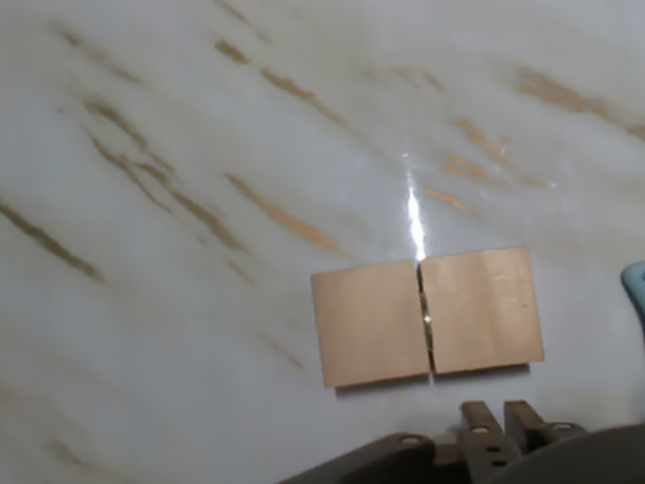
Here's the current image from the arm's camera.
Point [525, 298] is 4.7 centimetres above the table.
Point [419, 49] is 0.0 centimetres above the table.
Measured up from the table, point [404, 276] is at 4.8 centimetres.
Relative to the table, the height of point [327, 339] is 4.8 centimetres.
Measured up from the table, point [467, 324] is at 4.8 centimetres.
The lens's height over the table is 33.3 centimetres.
